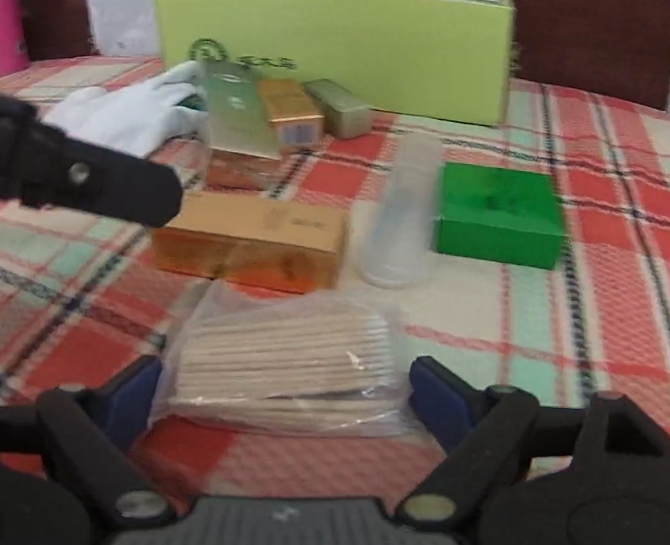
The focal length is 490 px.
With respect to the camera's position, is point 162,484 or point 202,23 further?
point 202,23

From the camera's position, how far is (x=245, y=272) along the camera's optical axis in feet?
0.652

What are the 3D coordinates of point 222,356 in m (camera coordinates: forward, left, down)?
(0.138, 0.032, 0.024)

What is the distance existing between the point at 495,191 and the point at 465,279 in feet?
0.173

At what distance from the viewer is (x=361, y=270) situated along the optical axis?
0.211m

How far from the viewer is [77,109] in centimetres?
30.7

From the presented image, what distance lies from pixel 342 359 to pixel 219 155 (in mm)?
147

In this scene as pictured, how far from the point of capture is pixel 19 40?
525 mm

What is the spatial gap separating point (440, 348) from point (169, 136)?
0.227 m

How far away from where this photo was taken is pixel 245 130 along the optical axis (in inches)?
10.36

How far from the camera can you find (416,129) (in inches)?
12.85

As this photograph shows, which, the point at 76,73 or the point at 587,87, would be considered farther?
the point at 76,73

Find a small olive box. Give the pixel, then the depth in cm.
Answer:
[339,105], 30.3 cm

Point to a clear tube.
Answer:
(402, 219)

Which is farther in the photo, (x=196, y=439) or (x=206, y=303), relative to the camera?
(x=206, y=303)

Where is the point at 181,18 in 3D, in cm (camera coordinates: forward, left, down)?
(33.9, 11.8, -20.1)

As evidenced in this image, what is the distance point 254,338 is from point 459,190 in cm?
13.5

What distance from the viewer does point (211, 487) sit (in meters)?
0.130

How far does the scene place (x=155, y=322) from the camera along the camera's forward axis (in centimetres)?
18.2
